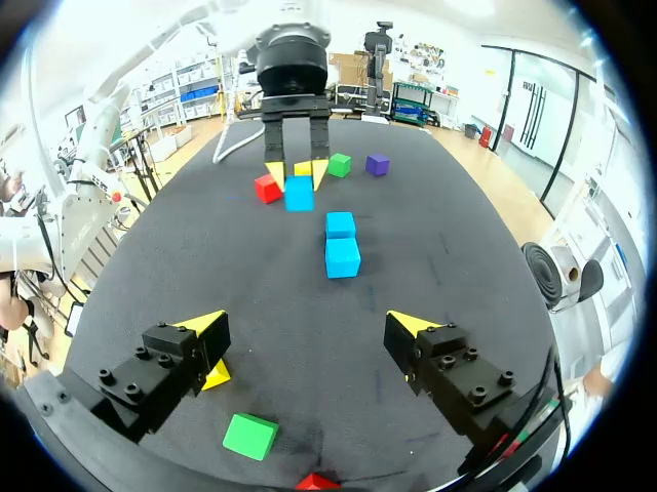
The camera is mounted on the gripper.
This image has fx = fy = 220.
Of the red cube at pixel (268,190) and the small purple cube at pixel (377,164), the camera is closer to the red cube.
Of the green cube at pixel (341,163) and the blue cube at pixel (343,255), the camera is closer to the blue cube.
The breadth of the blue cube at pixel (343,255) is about 3.3 cm.
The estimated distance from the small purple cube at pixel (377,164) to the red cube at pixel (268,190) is 19.5 cm.
